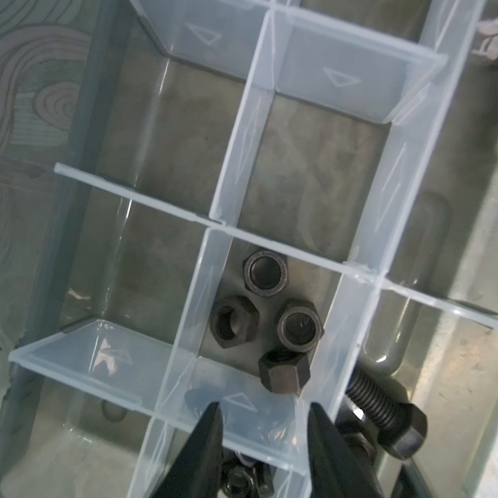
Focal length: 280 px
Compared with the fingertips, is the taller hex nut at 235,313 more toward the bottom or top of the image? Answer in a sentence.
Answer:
The taller hex nut at 235,313 is closer to the top edge than the fingertips.
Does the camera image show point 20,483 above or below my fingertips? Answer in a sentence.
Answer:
Point 20,483 appears below the fingertips in the camera image.
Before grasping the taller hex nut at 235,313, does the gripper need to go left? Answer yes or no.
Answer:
Yes.
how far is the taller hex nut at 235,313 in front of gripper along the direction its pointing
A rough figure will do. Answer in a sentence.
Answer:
Along the gripper's pointing direction, the taller hex nut at 235,313 lies ahead of the fingertips by 2 inches.
